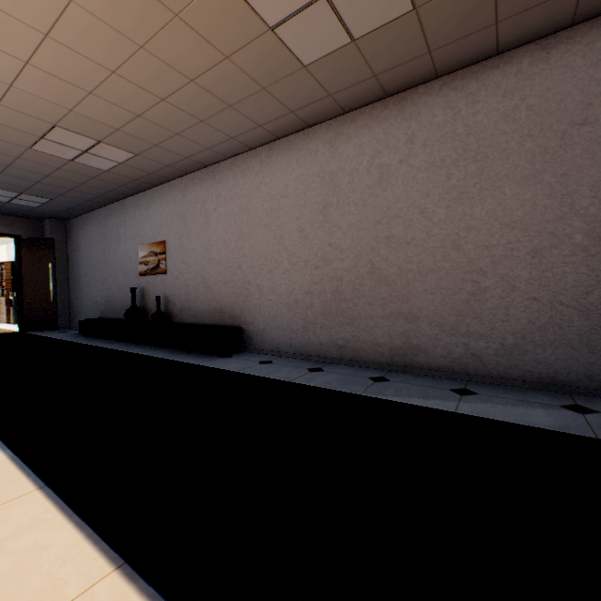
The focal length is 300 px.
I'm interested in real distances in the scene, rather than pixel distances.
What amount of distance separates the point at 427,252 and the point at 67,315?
944 centimetres

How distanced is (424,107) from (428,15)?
85 centimetres

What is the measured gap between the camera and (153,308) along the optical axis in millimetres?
6043

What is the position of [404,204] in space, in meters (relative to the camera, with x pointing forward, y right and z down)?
(3.23, 1.12, -1.04)

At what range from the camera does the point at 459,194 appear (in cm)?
294

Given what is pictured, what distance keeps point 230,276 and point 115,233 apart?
390 centimetres

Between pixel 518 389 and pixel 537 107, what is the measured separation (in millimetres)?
2445

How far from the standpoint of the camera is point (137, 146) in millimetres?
4266

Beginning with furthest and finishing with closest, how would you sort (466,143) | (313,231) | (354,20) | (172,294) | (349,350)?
(172,294) > (313,231) > (349,350) > (466,143) > (354,20)

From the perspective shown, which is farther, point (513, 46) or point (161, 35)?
point (513, 46)

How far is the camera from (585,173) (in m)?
2.43

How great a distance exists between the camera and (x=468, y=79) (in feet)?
9.39

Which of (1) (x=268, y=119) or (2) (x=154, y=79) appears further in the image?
(1) (x=268, y=119)

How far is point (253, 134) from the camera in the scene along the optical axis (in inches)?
157

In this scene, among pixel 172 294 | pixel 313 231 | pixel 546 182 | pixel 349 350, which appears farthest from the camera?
pixel 172 294

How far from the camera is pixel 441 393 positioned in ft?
8.44

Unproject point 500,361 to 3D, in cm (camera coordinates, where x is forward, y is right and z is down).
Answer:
(279, 186, 56)

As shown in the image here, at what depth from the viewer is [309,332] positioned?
13.0ft

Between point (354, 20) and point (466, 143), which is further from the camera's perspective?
point (466, 143)

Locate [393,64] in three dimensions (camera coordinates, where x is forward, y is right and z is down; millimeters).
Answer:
(2805, 872, -2204)

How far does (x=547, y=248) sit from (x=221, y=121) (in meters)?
3.71

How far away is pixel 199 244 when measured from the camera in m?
5.17

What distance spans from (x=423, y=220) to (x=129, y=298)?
20.1 feet
